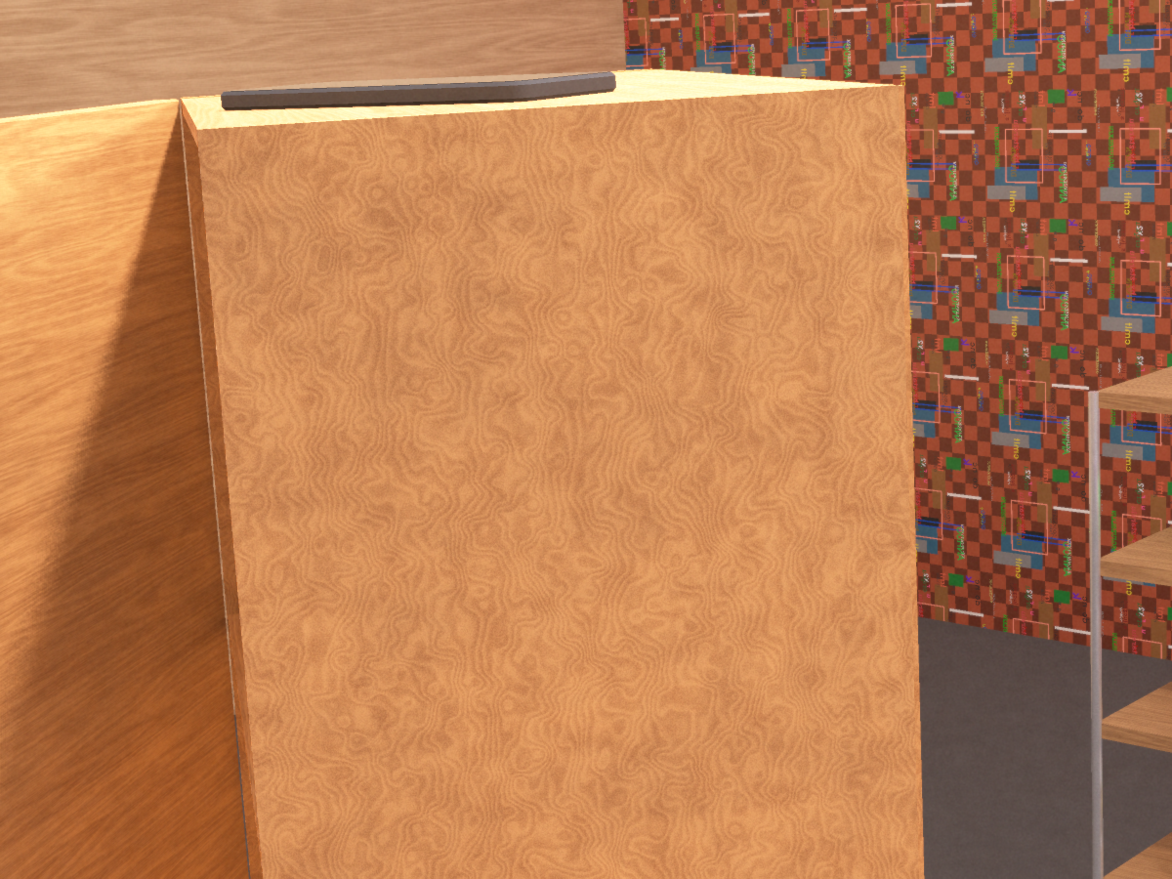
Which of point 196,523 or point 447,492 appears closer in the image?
point 447,492

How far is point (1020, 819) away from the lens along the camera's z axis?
3.390 metres

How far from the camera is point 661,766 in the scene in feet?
2.683

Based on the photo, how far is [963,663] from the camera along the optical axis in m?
4.194

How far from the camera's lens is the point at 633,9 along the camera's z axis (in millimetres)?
4748

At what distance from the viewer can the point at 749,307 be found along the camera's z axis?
0.792 meters

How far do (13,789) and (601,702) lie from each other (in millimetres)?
306

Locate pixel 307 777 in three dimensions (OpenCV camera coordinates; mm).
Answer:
(-102, 124, 791)

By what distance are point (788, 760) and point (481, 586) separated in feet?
0.459

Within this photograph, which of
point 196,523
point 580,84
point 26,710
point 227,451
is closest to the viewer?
point 227,451

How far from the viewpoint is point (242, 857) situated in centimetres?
120.0

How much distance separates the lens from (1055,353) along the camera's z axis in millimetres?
4191

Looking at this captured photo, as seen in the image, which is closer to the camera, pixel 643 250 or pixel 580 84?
pixel 643 250

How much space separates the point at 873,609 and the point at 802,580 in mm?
31

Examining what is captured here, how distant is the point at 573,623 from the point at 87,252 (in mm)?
361

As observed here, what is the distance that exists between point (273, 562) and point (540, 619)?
0.101 m

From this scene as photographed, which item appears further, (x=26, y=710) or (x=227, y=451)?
(x=26, y=710)

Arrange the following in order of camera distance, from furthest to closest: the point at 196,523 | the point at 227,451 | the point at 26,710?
the point at 196,523
the point at 26,710
the point at 227,451

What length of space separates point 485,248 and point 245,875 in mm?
558

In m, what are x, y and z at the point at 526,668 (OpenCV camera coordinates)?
(-0.022, 0.085, 0.800)

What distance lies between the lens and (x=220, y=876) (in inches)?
46.12

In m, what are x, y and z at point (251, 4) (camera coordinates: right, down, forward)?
(-0.622, -0.809, 4.003)

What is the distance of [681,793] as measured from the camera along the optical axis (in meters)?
0.821
